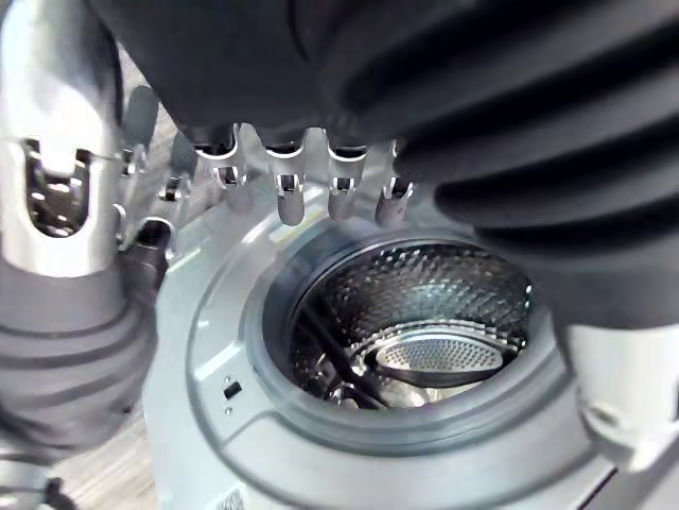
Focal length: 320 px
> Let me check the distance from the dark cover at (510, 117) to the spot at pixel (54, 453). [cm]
23.1 centimeters
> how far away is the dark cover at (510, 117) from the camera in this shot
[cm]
5.1 centimeters
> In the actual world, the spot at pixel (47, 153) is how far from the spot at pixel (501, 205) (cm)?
12.0 centimeters
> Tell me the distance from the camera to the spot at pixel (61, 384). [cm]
13.2 centimeters
